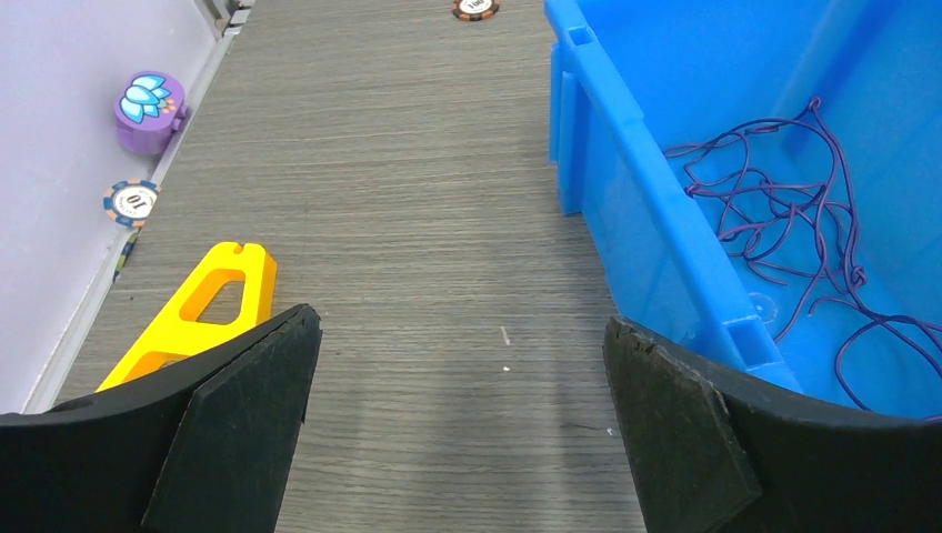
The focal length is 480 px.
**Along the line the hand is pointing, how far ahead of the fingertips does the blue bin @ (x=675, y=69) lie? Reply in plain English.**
It's 150mm.

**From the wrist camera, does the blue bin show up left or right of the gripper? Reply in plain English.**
Looks like right.

